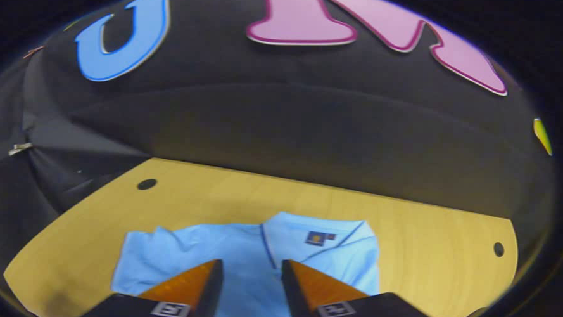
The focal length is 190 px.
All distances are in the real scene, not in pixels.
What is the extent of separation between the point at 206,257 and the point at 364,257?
24.3 centimetres

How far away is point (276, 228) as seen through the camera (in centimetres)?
28.9

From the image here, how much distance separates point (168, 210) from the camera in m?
0.325

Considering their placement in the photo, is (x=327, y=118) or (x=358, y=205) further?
(x=358, y=205)

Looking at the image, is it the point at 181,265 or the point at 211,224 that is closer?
the point at 181,265

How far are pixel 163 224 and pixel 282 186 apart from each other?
26.2 cm

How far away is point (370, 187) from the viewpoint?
370 mm

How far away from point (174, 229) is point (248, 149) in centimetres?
22.3

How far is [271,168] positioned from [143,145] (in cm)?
37.3

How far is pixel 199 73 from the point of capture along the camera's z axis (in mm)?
249

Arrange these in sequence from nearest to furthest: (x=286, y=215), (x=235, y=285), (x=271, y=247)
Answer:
(x=235, y=285), (x=271, y=247), (x=286, y=215)

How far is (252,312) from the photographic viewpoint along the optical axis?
15.2 centimetres

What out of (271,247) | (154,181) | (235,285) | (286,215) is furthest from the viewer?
(154,181)

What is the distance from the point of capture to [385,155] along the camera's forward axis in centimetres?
28.4

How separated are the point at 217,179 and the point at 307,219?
0.232 m

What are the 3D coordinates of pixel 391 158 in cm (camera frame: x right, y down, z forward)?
(18.8, -1.1, 28.3)

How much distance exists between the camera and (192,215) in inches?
12.50

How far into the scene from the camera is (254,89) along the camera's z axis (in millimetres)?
260

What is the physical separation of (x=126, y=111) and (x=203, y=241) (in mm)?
381

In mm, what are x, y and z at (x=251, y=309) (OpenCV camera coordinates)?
(-27, 199, 155)

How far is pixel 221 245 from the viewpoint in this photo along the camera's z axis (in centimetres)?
24.4

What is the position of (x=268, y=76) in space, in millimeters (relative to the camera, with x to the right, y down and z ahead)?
(-13, -130, 239)

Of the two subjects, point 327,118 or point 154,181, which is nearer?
point 327,118
